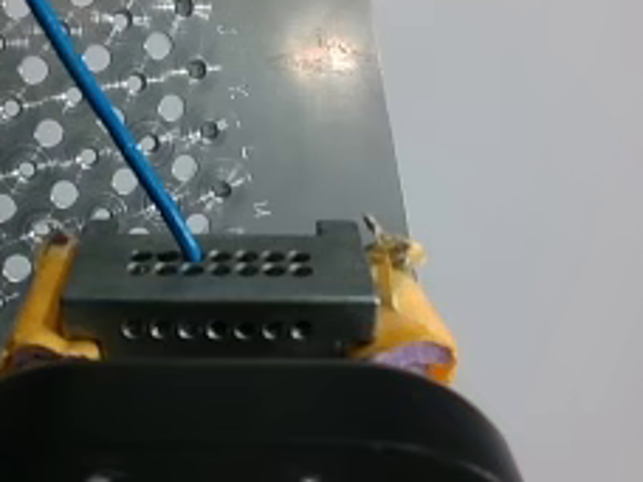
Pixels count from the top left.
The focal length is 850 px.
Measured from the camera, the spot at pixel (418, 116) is 328 mm away.
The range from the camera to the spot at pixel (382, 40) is 319 mm.
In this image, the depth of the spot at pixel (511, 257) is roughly 353 mm.
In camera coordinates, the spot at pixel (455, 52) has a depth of 331 mm.
